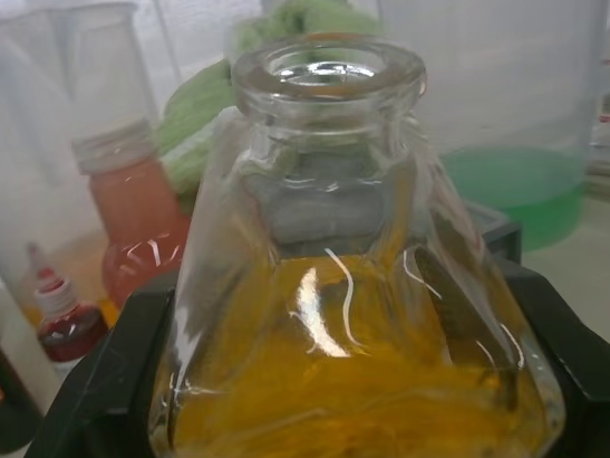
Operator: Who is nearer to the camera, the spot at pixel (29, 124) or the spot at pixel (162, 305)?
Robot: spot at pixel (162, 305)
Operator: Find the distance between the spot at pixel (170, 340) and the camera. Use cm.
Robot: 6.4
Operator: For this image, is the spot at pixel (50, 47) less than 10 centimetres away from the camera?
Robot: No.
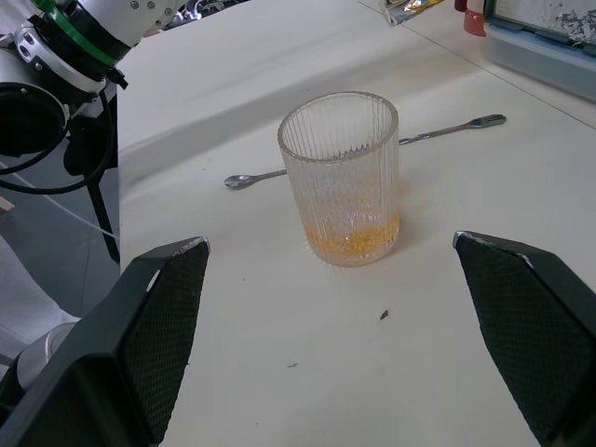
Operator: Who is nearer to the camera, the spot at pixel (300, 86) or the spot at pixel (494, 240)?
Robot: spot at pixel (494, 240)
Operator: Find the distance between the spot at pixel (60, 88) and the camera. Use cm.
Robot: 29.9
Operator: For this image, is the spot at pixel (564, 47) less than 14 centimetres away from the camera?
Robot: No.
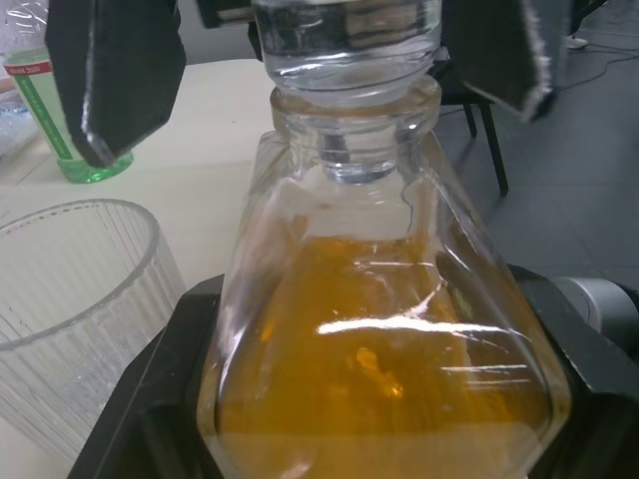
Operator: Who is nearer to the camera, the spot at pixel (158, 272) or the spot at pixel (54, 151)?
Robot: spot at pixel (158, 272)
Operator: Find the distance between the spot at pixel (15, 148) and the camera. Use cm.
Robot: 39.4
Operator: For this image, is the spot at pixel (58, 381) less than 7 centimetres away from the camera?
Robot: No.
